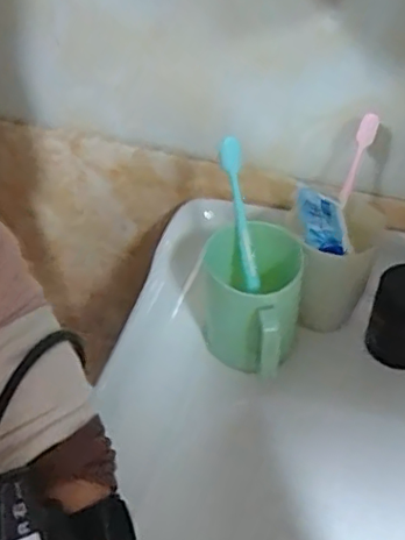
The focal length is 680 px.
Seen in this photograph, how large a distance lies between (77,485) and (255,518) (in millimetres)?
299

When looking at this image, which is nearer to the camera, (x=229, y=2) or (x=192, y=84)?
(x=229, y=2)

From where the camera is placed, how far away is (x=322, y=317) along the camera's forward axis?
578mm

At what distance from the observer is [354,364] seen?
576 mm

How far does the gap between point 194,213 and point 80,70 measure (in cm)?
16.1

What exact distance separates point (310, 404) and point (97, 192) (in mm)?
318

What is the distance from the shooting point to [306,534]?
21.97 inches

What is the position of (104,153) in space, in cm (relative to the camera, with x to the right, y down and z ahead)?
(-9.6, -11.5, 68.0)

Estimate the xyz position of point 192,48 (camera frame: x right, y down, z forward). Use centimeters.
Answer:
(-0.8, -18.0, 56.0)

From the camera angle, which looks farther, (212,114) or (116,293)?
(116,293)

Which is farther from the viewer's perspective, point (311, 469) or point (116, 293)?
point (116, 293)

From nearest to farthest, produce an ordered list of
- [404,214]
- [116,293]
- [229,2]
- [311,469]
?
1. [229,2]
2. [311,469]
3. [404,214]
4. [116,293]

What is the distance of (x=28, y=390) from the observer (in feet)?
1.03

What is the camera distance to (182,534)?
22.94 inches

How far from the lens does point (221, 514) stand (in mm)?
582

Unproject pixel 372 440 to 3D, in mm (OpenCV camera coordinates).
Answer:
(141, 142, 552)

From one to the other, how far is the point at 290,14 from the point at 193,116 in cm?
13.6

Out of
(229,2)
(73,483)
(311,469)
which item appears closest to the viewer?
(73,483)

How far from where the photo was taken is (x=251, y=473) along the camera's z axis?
582 millimetres

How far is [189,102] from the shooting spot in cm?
60.0

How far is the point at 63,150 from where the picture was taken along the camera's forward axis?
27.34 inches

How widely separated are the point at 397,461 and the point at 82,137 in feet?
1.37

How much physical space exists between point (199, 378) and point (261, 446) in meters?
0.08
